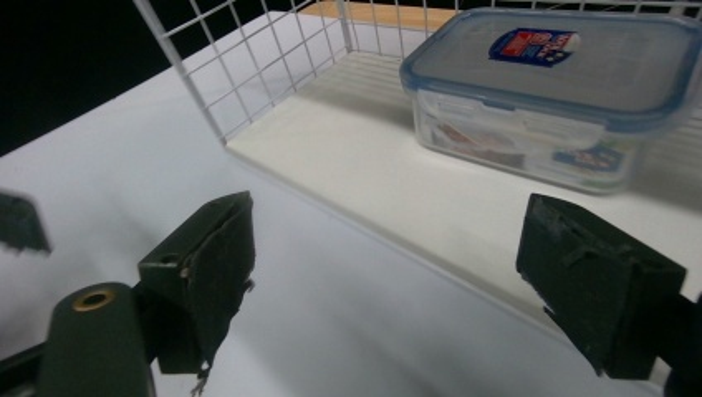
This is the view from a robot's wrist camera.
From where the camera sits, does point (x=436, y=323) lie nearer than point (x=199, y=161)? Yes.
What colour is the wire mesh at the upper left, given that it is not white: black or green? White
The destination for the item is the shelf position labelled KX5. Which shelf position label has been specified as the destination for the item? Shelf position KX5
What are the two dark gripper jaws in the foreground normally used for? They are normally used for grasping and holding objects.
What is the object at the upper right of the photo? A lidded plastic container
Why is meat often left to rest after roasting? Resting allows the juices to redistribute, so the meat stays moist when it is carved.
